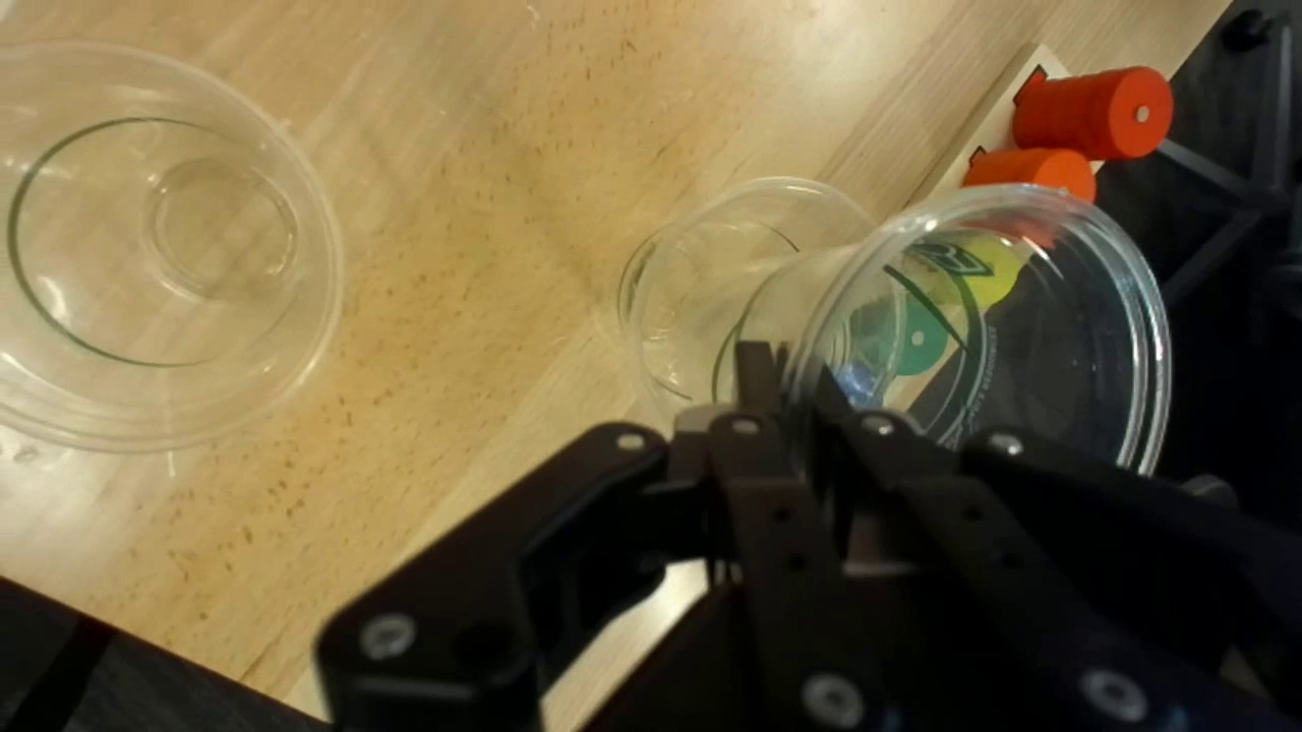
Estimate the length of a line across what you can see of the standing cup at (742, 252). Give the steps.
Actual size ≈ 11.2 cm
Edge pixels: (636, 365), (810, 181)
Size in pixels = √((810 - 636)² + (365 - 181)²) = 253 px
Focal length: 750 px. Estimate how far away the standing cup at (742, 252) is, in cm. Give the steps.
Depth = focal length · actual size / size in pixels = 750 · 11.2 / 253 = 33.2 cm
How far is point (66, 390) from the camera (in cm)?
26.4
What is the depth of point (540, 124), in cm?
29.3
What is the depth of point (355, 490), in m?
0.298
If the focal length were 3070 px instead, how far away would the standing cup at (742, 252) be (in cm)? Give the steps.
Depth = focal length · actual size / size in pixels = 3070 · 11.2 / 253 = 135.9 cm
